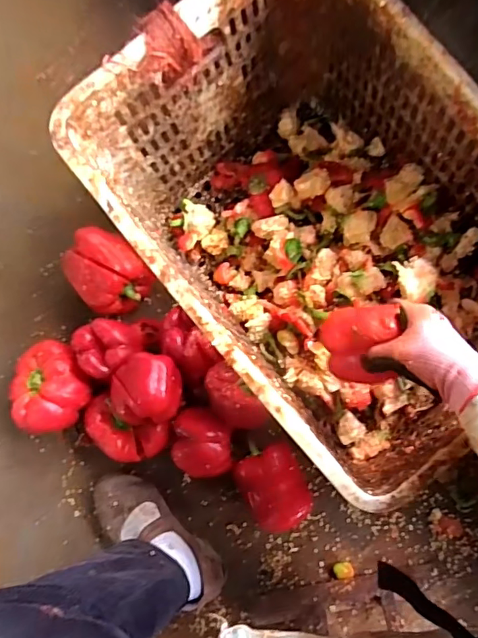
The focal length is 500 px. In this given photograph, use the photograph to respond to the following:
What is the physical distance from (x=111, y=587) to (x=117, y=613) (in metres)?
0.026

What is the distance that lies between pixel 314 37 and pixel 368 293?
35.6 centimetres

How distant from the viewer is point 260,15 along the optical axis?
637 millimetres

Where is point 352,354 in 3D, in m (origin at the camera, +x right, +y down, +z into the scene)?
(0.120, 0.038, 0.513)

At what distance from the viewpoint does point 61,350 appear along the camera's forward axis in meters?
0.768

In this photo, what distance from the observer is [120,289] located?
2.466ft

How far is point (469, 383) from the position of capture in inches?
15.48

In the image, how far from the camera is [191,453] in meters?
0.689

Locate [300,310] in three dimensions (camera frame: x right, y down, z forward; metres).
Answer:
(0.089, -0.010, 0.695)

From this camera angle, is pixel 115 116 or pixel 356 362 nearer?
pixel 356 362

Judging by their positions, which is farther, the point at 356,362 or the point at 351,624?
the point at 351,624

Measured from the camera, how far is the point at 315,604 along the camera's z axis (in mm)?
666

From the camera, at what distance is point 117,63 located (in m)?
0.565

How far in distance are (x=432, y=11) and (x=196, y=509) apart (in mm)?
886

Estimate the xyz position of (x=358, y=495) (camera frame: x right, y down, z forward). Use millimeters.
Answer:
(113, 166, 448)

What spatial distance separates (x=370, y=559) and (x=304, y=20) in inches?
29.83

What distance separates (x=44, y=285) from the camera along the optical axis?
2.829 ft

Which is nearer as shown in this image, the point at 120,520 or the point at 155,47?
the point at 155,47

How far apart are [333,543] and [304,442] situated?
344 mm

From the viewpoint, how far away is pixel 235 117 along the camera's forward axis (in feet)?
2.475

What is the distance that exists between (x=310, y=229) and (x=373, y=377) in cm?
29.4

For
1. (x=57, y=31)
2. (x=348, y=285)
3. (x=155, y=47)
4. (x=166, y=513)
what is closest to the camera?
(x=155, y=47)

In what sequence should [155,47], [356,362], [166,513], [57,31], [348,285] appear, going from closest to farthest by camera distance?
[356,362], [155,47], [348,285], [166,513], [57,31]
